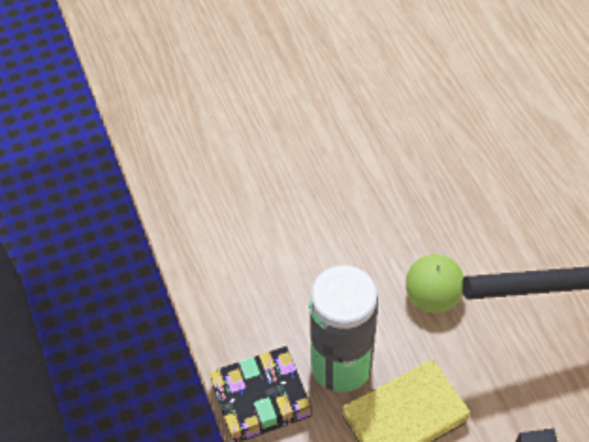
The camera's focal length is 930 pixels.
lens-to-box at (260, 394) distance:
0.896 meters
point (198, 10) depth (from camera):
1.236 meters
which farther point (211, 429) vs point (236, 147):
point (211, 429)
point (262, 19) z distance from camera:
1.224 meters
point (397, 251) distance to camera:
1.019 meters
